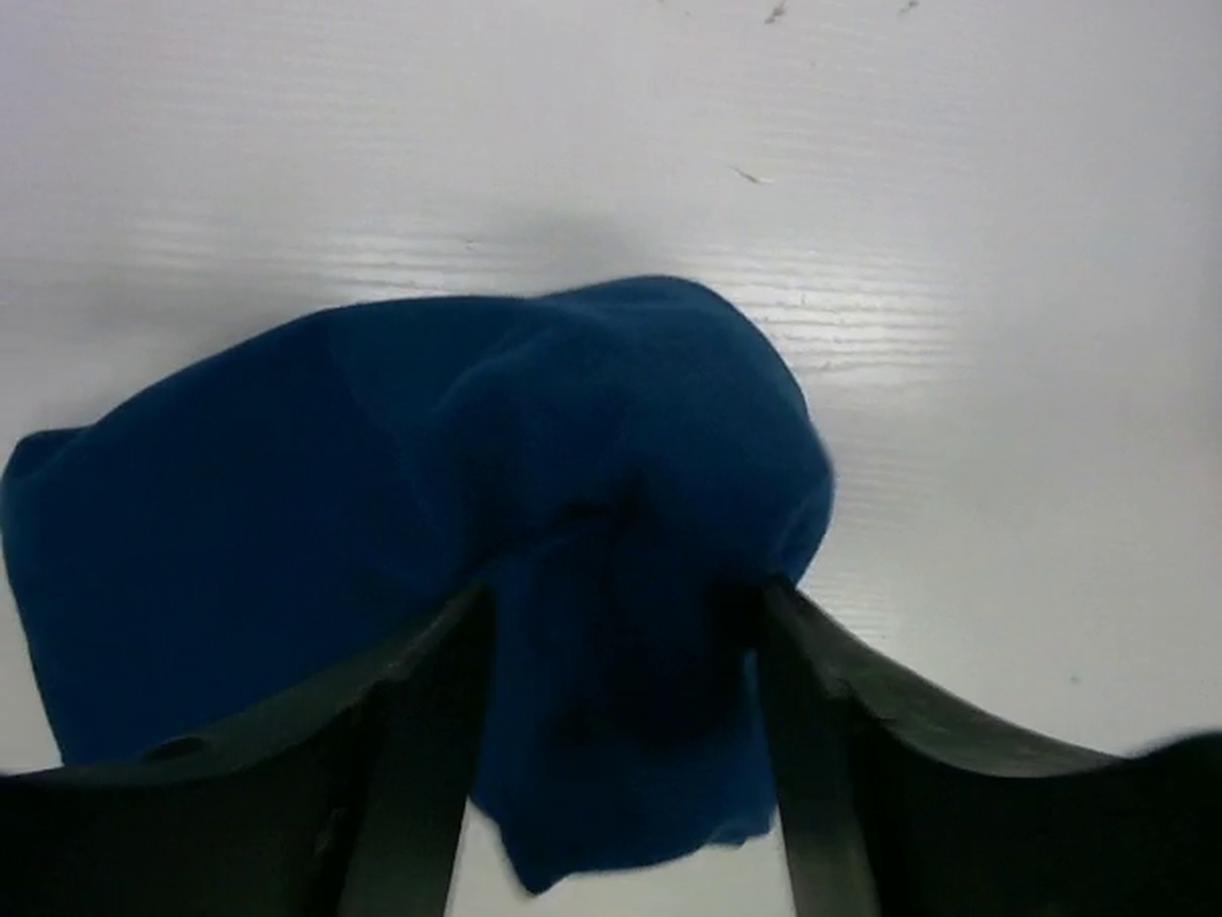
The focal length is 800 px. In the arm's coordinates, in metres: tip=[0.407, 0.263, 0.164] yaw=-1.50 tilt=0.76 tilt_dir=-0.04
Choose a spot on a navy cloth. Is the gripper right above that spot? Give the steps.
Navy cloth: at (599, 450)
Going straight down, the gripper lands at: (623, 595)
Error right in the picture ≈ -0.004 m
Error up in the picture ≈ 0.026 m
Picture right, in the arm's axes = (cos(yaw), sin(yaw)) = (cos(-1.50), sin(-1.50)) = (0.071, -0.997)
Picture up, in the arm's axes = (-sin(yaw), cos(yaw)) = (0.997, 0.071)
Move = error right × picture right + error up × picture up = -0.004 × (0.071, -0.997) + 0.026 × (0.997, 0.071) = (0.026, 0.006) m
Goal = tip + move = (0.407, 0.263) + (0.026, 0.006) = (0.433, 0.269) m
Distance to move = √(0.026² + 0.006²) = 0.027 m
Lined up (within 0.02 m)? 0.027 ≥ 0.02, so no
